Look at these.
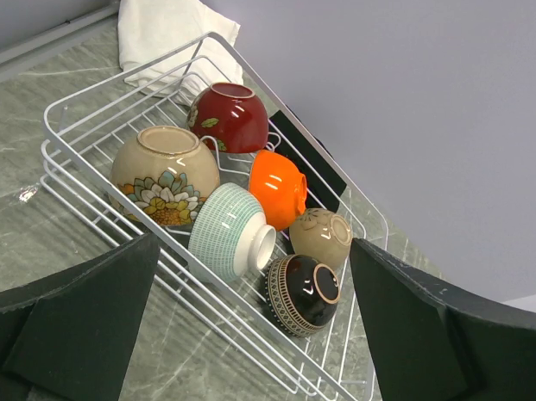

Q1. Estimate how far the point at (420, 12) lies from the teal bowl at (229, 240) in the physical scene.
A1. It comes to 51.9 cm.

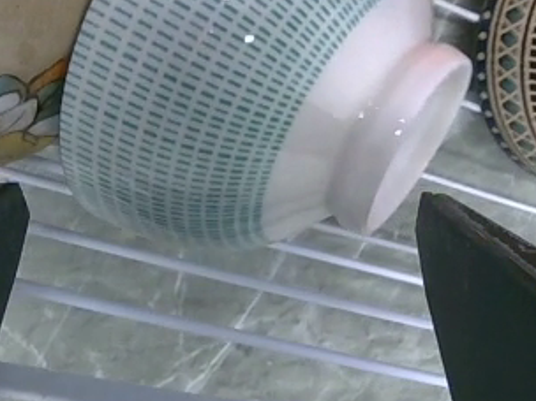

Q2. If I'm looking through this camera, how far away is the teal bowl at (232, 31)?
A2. I'd say 12.8 cm.

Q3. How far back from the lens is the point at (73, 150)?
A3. It's 14.5 cm away.

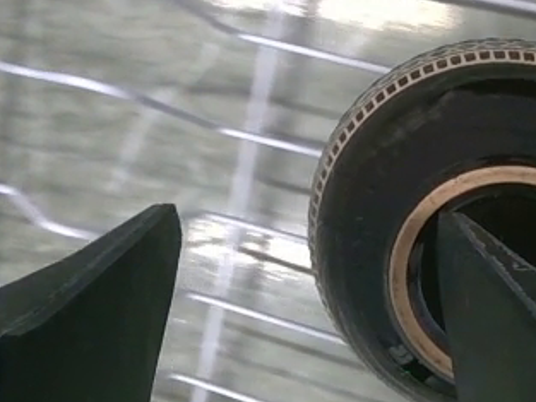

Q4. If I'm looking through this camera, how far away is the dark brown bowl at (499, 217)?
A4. Estimated at 14.3 cm.

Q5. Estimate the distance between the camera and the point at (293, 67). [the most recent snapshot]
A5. The point at (293, 67) sits about 23.7 cm away.

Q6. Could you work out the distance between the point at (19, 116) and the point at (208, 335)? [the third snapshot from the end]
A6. 31.2 cm

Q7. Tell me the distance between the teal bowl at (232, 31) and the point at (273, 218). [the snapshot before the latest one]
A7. Somewhere around 4.6 cm.

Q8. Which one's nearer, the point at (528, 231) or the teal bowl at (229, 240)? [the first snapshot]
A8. The teal bowl at (229, 240) is closer.

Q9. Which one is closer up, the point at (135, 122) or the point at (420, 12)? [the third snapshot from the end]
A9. That would be the point at (135, 122).

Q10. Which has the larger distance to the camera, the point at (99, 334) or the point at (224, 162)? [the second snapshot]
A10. That would be the point at (99, 334).

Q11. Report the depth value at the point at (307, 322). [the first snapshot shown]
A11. About 41.4 cm from the camera.

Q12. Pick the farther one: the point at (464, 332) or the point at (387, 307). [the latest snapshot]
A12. Looks like the point at (387, 307).

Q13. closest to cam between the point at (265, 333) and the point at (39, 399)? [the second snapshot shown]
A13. I'd say the point at (39, 399).

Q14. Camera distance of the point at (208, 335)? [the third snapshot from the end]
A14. Around 38.4 cm.

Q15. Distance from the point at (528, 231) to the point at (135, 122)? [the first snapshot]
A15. Around 87.7 cm.

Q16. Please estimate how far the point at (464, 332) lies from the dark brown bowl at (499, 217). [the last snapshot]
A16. That's roughly 3.4 cm.

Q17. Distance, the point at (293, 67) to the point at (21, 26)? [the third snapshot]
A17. ~11.0 cm

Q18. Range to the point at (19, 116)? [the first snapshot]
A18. I'd estimate 34.9 cm.

